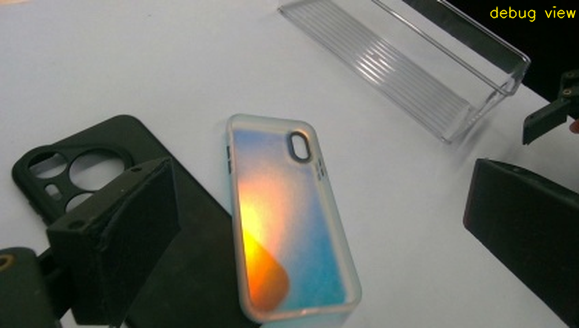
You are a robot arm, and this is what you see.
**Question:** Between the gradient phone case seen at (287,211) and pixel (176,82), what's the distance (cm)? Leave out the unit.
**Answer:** 14

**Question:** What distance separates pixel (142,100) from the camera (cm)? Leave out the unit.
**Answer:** 23

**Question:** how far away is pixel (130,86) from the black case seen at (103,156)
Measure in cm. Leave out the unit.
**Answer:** 7

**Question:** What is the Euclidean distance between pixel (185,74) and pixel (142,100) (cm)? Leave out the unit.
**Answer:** 5

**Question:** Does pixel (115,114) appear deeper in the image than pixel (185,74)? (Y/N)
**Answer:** N.

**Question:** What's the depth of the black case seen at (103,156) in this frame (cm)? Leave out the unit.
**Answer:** 19

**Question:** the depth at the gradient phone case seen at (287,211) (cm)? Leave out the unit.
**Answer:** 21

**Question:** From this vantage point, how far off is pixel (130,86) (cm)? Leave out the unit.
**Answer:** 23

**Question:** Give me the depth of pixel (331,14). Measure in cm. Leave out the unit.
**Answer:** 38

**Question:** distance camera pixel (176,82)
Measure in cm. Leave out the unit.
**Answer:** 25

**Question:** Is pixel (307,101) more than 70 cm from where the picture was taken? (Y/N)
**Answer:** N.

